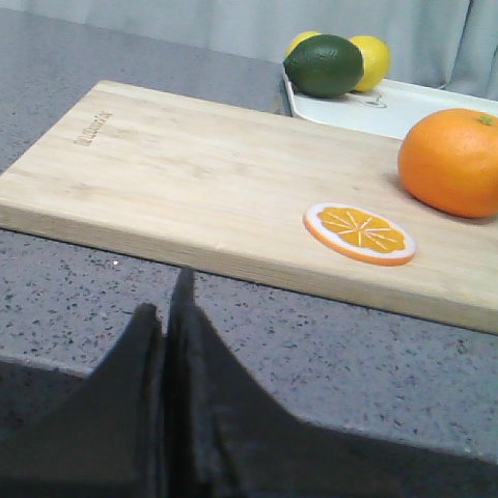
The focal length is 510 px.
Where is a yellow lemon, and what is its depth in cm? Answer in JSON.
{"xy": [375, 51], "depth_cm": 61.0}
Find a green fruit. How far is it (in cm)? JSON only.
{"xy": [324, 66], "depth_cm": 55.2}
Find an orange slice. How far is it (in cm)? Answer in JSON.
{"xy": [352, 230], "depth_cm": 27.2}
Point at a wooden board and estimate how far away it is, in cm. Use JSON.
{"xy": [144, 173], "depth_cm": 30.2}
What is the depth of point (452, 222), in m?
0.32
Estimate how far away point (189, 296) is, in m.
0.12
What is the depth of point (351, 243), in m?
0.26
